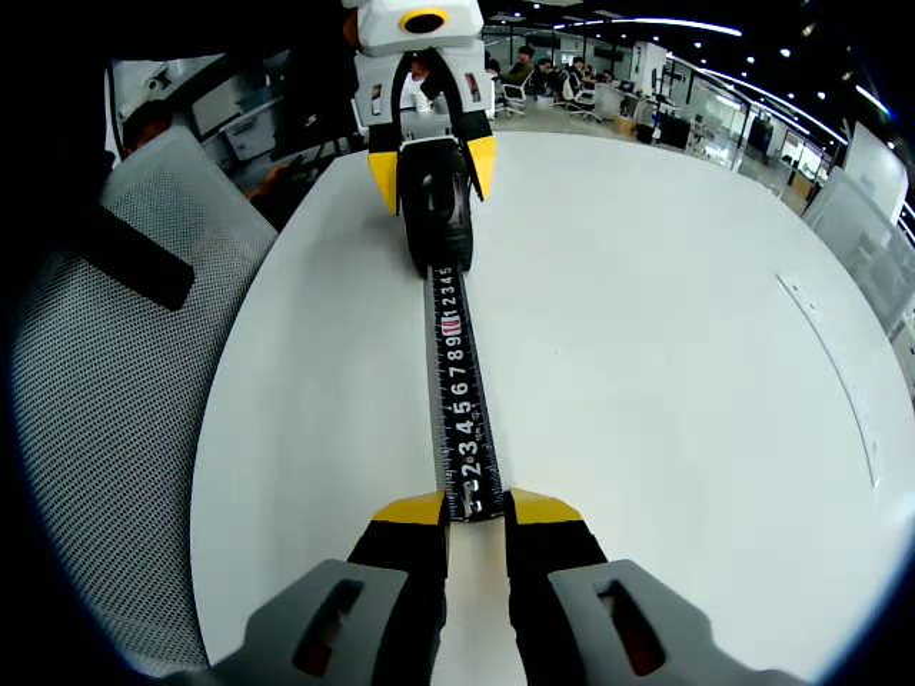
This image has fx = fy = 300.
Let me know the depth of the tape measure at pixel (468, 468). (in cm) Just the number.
11.9
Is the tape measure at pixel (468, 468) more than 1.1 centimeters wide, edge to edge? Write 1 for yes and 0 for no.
1
